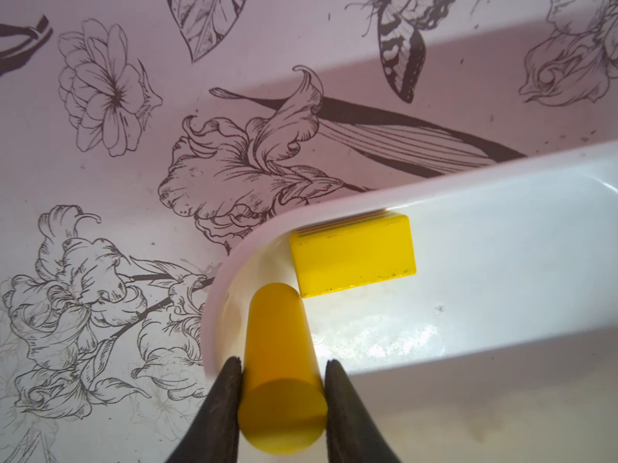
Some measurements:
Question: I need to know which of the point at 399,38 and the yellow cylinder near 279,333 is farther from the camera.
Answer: The point at 399,38

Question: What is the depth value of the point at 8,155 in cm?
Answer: 13.3 cm

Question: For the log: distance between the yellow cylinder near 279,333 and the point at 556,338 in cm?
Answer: 18.5 cm

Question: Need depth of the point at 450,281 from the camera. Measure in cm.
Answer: 16.8 cm

